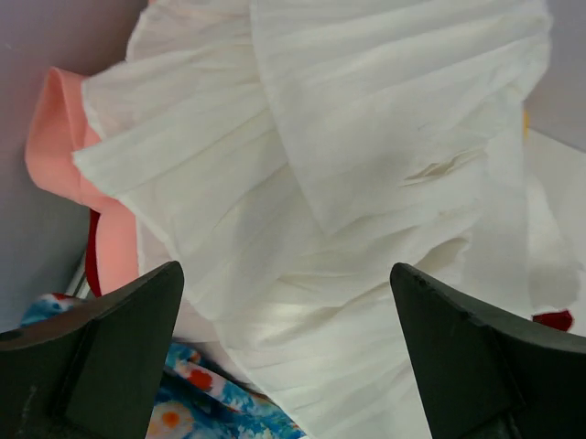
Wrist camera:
The distance from the gripper fingertips to the pink cloth located at 59,137 is what? -> Around 23.4cm to the pink cloth located at 59,137.
Along the direction of approach, how far does the white pleated cloth located at 366,137 lie ahead of the tips? -> The white pleated cloth located at 366,137 is 6.7cm ahead.
How far are the gripper fingertips from the blue flowered cloth located at 206,402? -> Around 20.5cm to the blue flowered cloth located at 206,402.
Need the left-right offset of the white pleated cloth located at 366,137 wrt the fingertips. -> Something like 3.8cm to the right.
